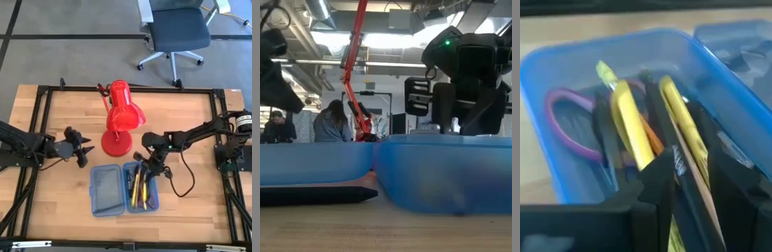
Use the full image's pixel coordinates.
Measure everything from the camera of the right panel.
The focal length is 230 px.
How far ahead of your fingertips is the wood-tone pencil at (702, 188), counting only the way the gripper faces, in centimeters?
1.3 centimeters.
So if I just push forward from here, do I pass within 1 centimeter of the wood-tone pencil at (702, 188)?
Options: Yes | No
No
